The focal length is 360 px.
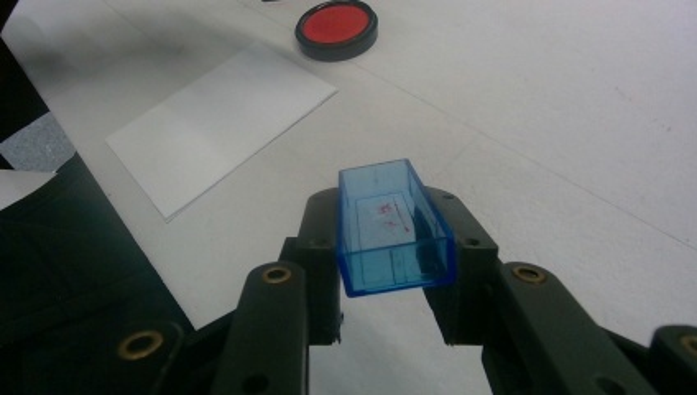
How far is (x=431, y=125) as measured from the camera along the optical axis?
9.34 inches

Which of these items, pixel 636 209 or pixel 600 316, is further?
pixel 636 209

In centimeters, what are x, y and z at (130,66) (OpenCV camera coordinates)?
(-19.5, -11.7, 31.9)

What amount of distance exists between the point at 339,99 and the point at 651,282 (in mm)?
209

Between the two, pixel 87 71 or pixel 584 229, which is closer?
pixel 584 229

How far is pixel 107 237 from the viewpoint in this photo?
8.95 inches

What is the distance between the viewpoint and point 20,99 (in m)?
1.140

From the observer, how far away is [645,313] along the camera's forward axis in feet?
0.527

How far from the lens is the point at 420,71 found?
0.268 m

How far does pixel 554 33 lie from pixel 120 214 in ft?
1.108

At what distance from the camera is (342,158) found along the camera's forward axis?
0.232 metres

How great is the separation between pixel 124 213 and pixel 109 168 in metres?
0.047

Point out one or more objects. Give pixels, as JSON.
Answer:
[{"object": "clear blue cap", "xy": [393, 226]}]

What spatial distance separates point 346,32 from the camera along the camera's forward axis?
28.6 cm

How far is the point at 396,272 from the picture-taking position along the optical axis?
7.6 cm

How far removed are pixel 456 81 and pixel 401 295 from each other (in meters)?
0.162

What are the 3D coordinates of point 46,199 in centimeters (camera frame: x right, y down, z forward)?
(-22.5, 0.2, 26.5)

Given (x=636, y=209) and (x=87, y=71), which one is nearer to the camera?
(x=636, y=209)
